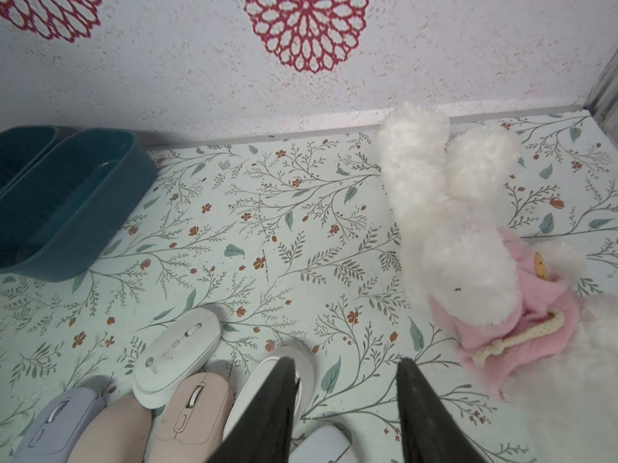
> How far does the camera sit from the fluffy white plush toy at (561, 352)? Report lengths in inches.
6.3 in
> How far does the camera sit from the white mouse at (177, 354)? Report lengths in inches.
10.6 in
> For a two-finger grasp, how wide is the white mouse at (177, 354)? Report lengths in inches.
2.2 in
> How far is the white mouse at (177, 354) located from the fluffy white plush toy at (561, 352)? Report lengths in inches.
13.0 in
